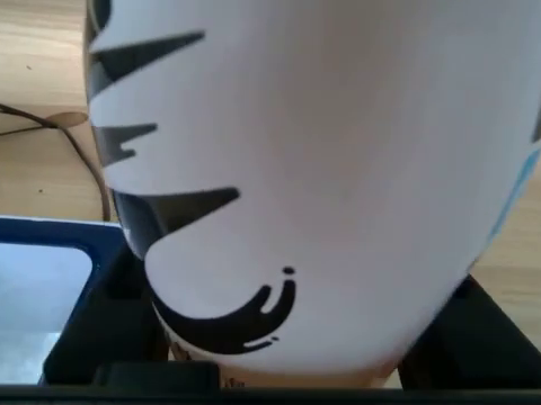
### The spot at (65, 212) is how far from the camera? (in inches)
I'd estimate 10.5 inches.

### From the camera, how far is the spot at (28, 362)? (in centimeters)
Close to 10.7 centimeters.

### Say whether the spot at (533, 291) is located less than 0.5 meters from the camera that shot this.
Yes

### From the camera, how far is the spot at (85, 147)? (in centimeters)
It's roughly 35.3 centimeters from the lens.

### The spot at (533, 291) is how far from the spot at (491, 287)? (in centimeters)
approx 2.2 centimeters

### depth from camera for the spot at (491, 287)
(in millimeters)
It's roughly 224 millimeters from the lens.

